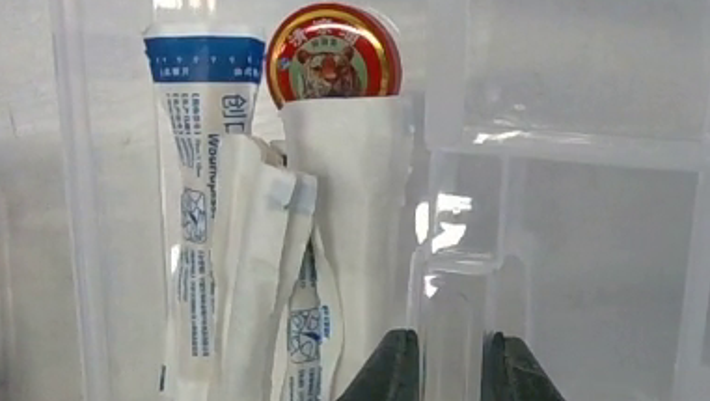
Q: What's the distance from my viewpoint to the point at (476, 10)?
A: around 10.4 in
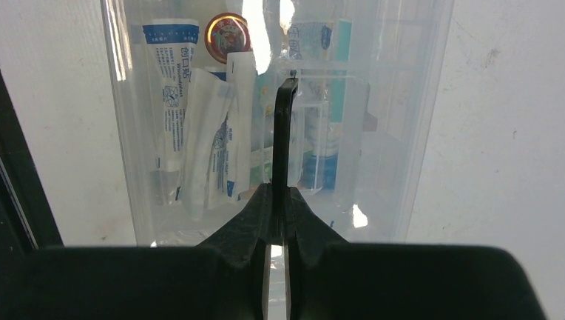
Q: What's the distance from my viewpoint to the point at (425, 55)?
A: around 12.1 in
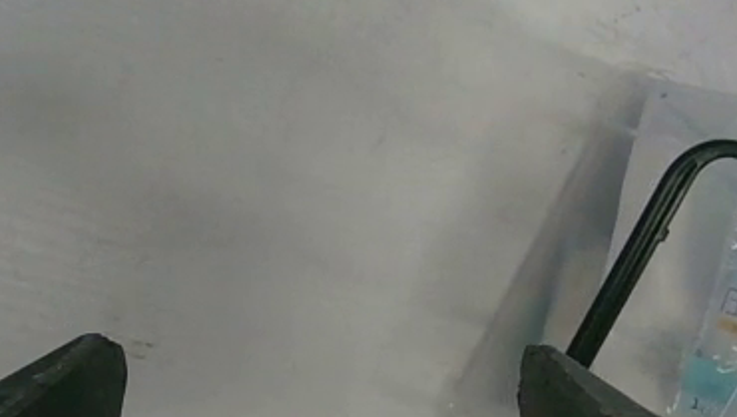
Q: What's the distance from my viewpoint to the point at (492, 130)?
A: around 11.3 in
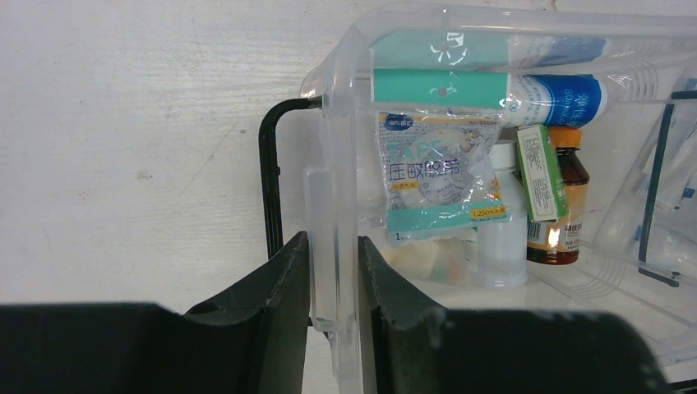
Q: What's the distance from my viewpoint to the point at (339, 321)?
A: around 5.7 in
